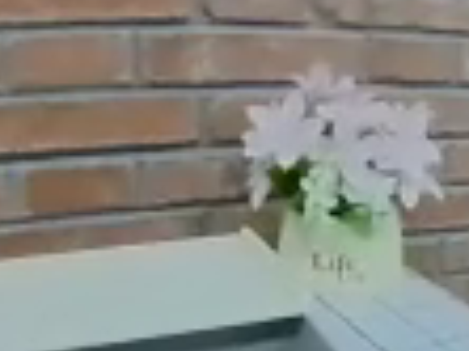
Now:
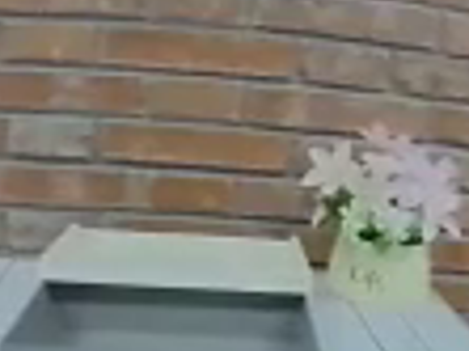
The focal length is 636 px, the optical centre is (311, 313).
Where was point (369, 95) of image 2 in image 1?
[291, 30]
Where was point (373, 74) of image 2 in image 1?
[294, 3]
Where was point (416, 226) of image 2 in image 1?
[396, 192]
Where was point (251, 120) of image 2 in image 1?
[148, 79]
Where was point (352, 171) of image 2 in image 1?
[309, 131]
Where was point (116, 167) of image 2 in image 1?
out of view
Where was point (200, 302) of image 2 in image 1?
out of view
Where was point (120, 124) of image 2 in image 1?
out of view
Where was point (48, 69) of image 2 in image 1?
out of view
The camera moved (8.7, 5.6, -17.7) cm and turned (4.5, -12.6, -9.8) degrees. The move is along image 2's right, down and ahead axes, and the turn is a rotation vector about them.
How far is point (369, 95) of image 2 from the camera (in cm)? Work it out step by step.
In image 1: (291, 30)
Lens distortion: too large to triangulate
Depth by eye ≈ 79.9 cm
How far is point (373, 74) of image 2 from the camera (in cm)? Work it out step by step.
In image 1: (294, 3)
Lens distortion: too large to triangulate
Depth by eye ≈ 78.9 cm
